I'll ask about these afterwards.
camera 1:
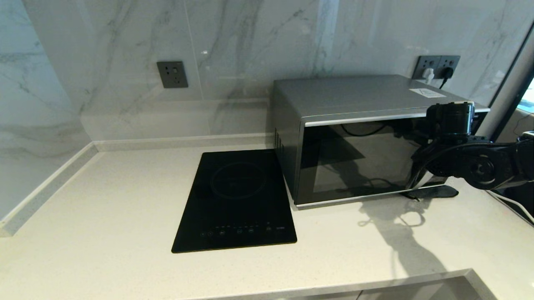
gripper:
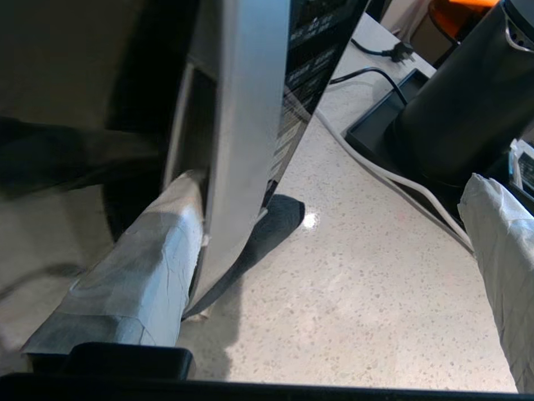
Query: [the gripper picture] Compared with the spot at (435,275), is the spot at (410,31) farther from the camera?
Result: Yep
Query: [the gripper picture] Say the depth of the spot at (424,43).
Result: 1442 mm
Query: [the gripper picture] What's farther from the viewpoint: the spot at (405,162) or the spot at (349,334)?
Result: The spot at (405,162)
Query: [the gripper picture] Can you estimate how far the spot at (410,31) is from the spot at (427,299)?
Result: 1419 mm
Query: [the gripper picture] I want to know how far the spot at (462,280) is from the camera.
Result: 379 mm
